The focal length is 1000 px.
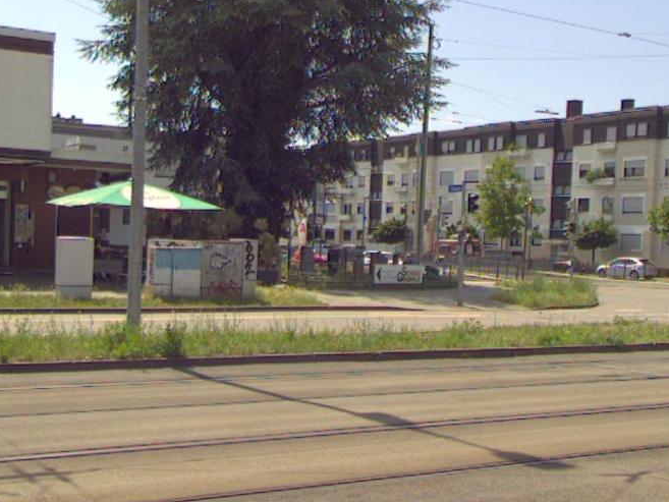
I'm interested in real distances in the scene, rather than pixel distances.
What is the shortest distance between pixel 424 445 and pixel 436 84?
37.4m

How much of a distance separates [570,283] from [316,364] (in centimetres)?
2468

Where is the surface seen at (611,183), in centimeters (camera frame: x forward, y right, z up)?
(8266, 2170, 506)

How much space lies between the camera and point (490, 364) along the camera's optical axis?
12497 millimetres

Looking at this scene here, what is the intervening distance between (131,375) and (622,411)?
15.7 ft

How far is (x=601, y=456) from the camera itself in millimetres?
7248

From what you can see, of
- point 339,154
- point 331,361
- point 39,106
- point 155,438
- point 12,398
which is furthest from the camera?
point 339,154

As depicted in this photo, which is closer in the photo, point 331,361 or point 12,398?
point 12,398

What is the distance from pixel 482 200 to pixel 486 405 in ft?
238

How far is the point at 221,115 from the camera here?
39.4m

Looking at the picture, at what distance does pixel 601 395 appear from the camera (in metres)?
10.6

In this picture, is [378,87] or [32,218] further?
[378,87]

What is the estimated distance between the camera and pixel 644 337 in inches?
669

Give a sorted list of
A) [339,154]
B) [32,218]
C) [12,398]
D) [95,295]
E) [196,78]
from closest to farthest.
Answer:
[12,398] < [95,295] < [32,218] < [196,78] < [339,154]

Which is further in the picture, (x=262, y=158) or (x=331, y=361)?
(x=262, y=158)

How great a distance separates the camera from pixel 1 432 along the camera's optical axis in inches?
273

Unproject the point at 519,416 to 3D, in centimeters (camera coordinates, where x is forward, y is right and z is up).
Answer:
(894, 159, -140)

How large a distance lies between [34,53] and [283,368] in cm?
2003

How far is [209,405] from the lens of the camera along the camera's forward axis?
28.2 ft

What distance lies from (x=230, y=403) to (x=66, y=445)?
2.21 meters

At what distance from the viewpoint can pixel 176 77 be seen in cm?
3674

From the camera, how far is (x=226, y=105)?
3949 centimetres

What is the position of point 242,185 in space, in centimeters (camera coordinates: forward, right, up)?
(3670, -342, 228)
